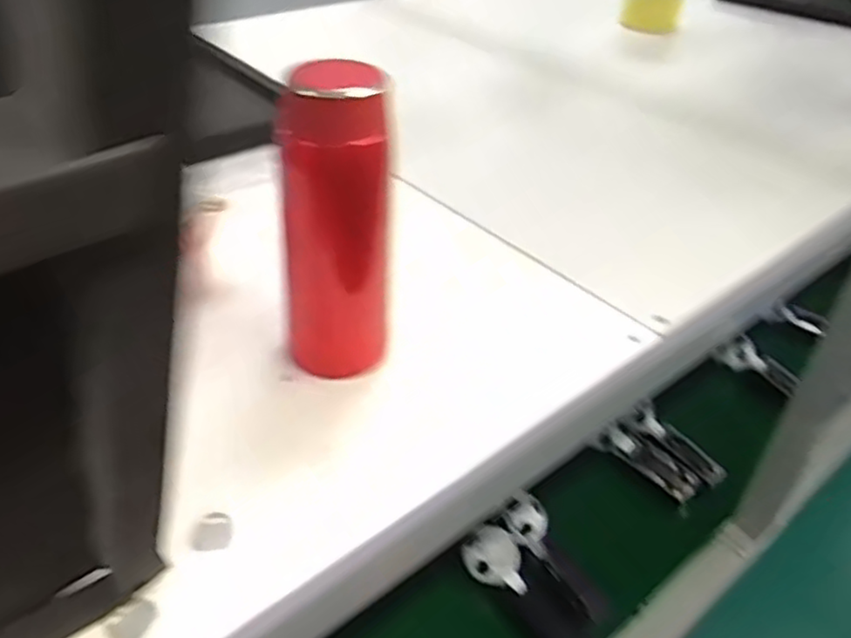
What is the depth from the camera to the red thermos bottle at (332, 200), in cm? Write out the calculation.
Edges: (332, 59), (332, 379)
Physical span parallel to the image plane ≈ 17.9 cm
Apparent span = 379 - 59 = 320 px
Focal length ≈ 700 px
Depth = focal length · physical span / apparent span = 700 · 17.9 / 320 = 39.2 cm
